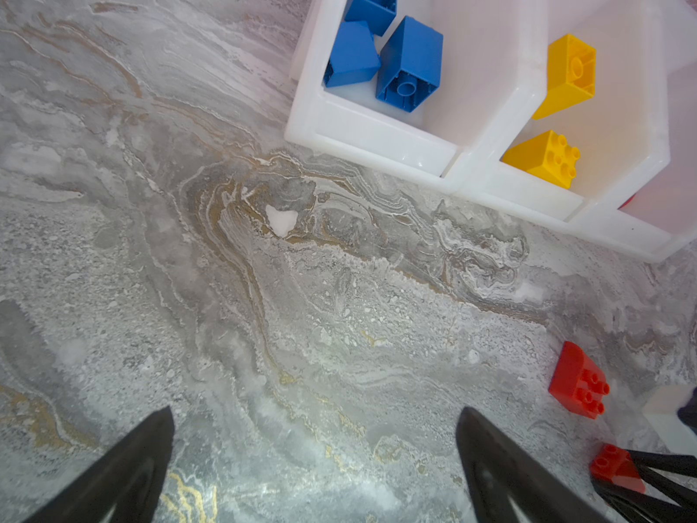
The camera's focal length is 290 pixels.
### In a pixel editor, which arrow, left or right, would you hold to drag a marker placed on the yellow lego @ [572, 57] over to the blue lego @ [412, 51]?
left

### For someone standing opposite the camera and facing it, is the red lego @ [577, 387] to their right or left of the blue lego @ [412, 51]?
left

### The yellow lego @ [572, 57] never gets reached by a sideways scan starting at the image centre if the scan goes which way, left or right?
left

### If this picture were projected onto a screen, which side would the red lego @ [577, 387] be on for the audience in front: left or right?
right

